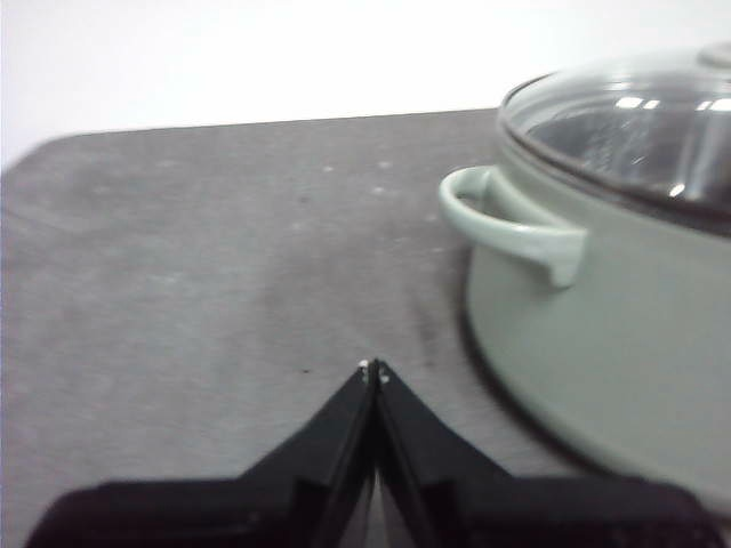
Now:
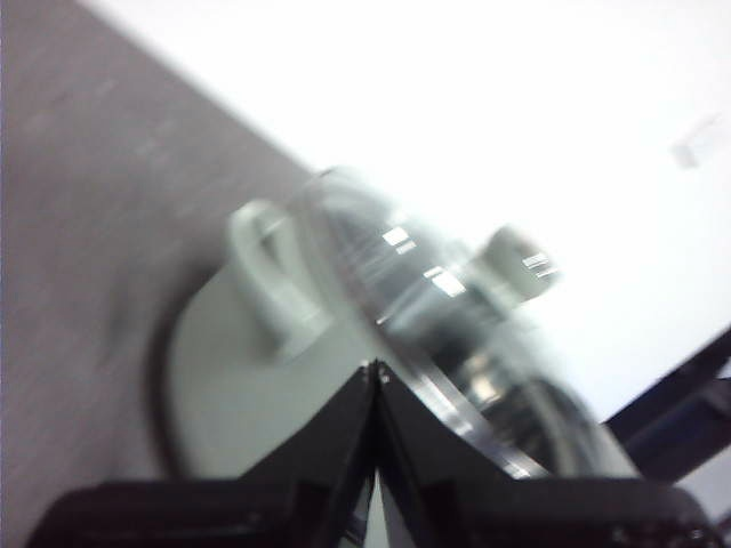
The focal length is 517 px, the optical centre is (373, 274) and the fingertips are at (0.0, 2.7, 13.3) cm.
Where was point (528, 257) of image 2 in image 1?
out of view
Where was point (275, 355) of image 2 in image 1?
[553, 289]
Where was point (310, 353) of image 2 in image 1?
[585, 271]
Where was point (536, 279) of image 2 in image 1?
out of view
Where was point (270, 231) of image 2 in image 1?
[482, 187]
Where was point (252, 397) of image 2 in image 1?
[558, 337]
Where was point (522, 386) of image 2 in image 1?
out of view
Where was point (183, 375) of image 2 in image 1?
[492, 345]
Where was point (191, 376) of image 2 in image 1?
[499, 344]
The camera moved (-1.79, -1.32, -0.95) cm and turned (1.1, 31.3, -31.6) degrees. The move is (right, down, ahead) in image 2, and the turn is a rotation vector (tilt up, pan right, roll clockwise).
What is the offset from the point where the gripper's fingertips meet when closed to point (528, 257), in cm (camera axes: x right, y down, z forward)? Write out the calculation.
In image 1: out of view, so can't triangulate
Estimated depth ≈ 27.8 cm
Right of the camera = (x − centre x) × depth / focal length = (528 − 373) × 27.8 / 517 = 8.3 cm
Down from the camera = (y − centre y) × depth / focal length = (257 − 274) × 27.8 / 517 = -0.9 cm
Offset = (right, down, depth) − fingertips = (8.3, -0.9, 27.8) − (0.0, 2.7, 13.3) = (8.3, -3.6, 14.5) cm
Between the fingers? no
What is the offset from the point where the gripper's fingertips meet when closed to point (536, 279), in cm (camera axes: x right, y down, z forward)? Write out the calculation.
In image 1: out of view, so can't triangulate
Estimated depth ≈ 27.9 cm
Right of the camera = (x − centre x) × depth / focal length = (536 − 373) × 27.9 / 517 = 8.8 cm
Down from the camera = (y − centre y) × depth / focal length = (279 − 274) × 27.9 / 517 = 0.3 cm
Offset = (right, down, depth) − fingertips = (8.8, 0.3, 27.9) − (0.0, 2.7, 13.3) = (8.8, -2.4, 14.6) cm
Between the fingers? no
